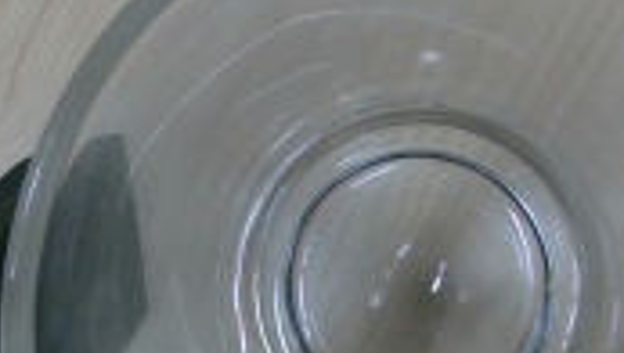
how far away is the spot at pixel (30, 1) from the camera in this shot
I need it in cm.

21.1 centimetres

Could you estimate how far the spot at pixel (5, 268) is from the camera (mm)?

75 millimetres

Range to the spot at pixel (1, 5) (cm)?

21.2 centimetres

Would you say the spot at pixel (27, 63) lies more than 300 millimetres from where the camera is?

no

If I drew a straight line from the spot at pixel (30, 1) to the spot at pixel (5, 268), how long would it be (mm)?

154 millimetres

